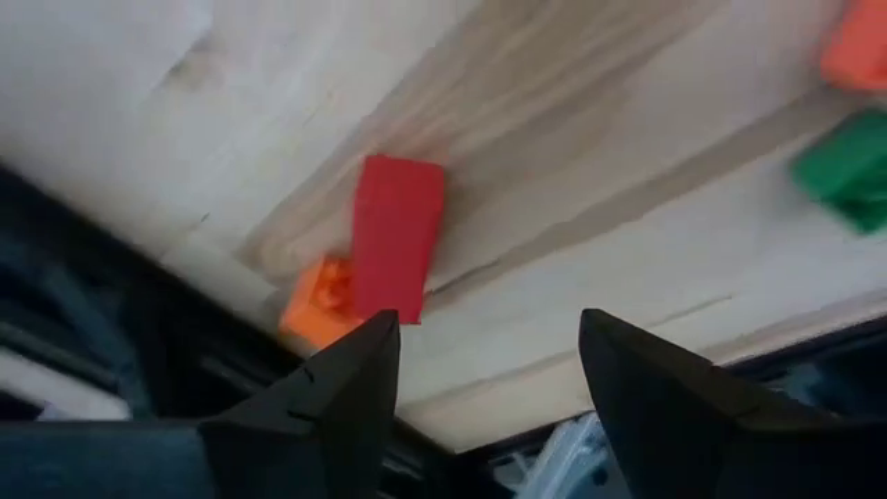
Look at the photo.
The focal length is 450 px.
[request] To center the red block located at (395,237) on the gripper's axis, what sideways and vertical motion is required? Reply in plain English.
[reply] The alignment correction needed for the red block located at (395,237) in the gripper's own frame is 1.2 inches to the left and 0.2 inches up.
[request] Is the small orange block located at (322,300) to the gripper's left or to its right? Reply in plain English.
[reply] To center on the small orange block located at (322,300), the arm must translate left.
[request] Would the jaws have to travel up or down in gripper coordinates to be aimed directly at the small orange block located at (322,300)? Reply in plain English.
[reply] For pointing at the small orange block located at (322,300), the required vertical shift in the tool frame is down.
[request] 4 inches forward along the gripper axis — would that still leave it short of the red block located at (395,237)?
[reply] no
